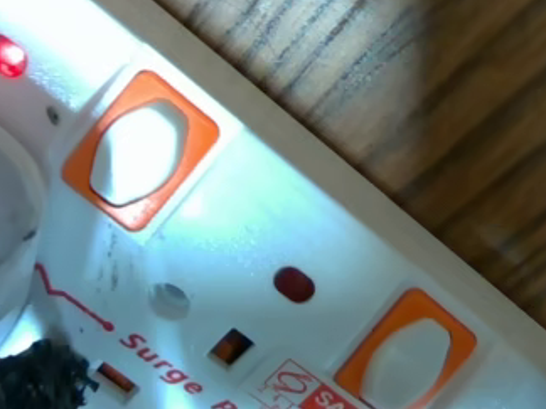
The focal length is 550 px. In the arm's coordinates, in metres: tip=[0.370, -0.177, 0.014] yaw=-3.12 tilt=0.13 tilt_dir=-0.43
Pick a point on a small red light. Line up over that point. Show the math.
Small red light: at (5, 53)
Going straight down, the gripper lands at: (339, 375)
Error right in the picture ≈ -0.048 m
Error up in the picture ≈ 0.054 m
Picture right, in the arm's axes = (cos(yaw), sin(yaw)) = (cos(-3.12), sin(-3.12)) = (-1.000, -0.022)
Picture up, in the arm's axes = (-sin(yaw), cos(yaw)) = (0.022, -1.000)
Move = error right * picture right + error up * picture up = -0.048 * (-1.000, -0.022) + 0.054 * (0.022, -1.000) = (0.049, -0.053) m
New position = tip + move = (0.370, -0.177) + (0.049, -0.053) = (0.419, -0.230) m
Distance to move = sqrt(0.049^2 + (-0.053)^2) = 0.072 m
Lined up before moving (within 0.02 m)? 0.072 >= 0.02, so no
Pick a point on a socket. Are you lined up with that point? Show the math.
Socket: at (310, 293)
Going straight down, the gripper lands at: (339, 375)
Error right in the picture ≈ -0.004 m
Error up in the picture ≈ 0.017 m
Picture right, in the arm's axes = (cos(yaw), sin(yaw)) = (cos(-3.12), sin(-3.12)) = (-1.000, -0.022)
Picture up, in the arm's axes = (-sin(yaw), cos(yaw)) = (0.022, -1.000)
Move = error right * picture right + error up * picture up = -0.004 * (-1.000, -0.022) + 0.017 * (0.022, -1.000) = (0.004, -0.017) m
New position = tip + move = (0.370, -0.177) + (0.004, -0.017) = (0.374, -0.194) m
Distance to move = sqrt(0.004^2 + (-0.017)^2) = 0.017 m
Lined up (within 0.02 m)? 0.017 < 0.02, so yes
